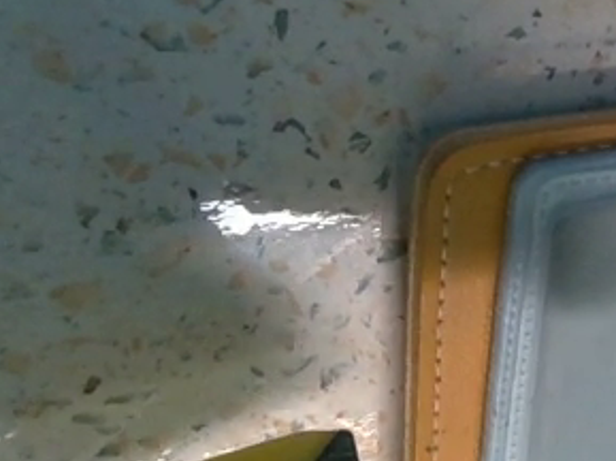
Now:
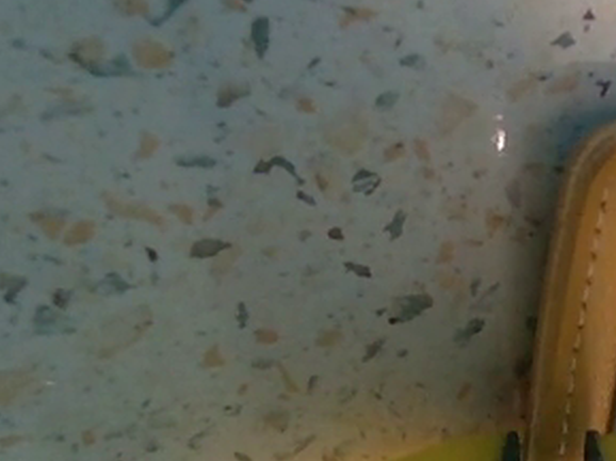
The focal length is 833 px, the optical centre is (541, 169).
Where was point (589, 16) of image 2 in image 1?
[537, 13]
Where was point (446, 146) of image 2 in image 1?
[423, 115]
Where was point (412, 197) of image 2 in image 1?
[396, 156]
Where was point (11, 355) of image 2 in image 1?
[83, 270]
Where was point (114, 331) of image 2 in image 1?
[161, 255]
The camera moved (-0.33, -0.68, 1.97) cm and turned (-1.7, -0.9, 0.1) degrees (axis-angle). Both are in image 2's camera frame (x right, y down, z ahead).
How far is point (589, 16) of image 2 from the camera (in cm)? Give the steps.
Same point in image 1: (537, 13)
Lens distortion: small
Corrected for the turn = (537, 13) rotated by (1.7, 0.9, -0.1) degrees = (550, -13)
Shift in x = 550 - 589 = -39 px
Pixels from centre = 550 - 541 = 9 px
Depth = (focal length * move right - pixels from centre * move ahead) / shift = (833 * (-0.33) - 9 * 1.97) / (-39) = (-274.89 - 17.73) / (-39) = -292.62 / (-39) = 7.5 cm
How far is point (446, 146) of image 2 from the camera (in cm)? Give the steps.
Same point in image 1: (423, 115)
Lens distortion: small
Corrected for the turn = (423, 115) rotated by (1.7, 0.9, -0.1) degrees = (436, 90)
Shift in y = 90 - 146 = -56 px
Pixels from centre = 90 - 169 = -79 px
Depth = (focal length * move down - pixels from centre * move ahead) / shift = (833 * (-0.68) - (-79) * 1.97) / (-56) = (-566.44 - (-155.63)) / (-56) = -410.81 / (-56) = 7.3 cm
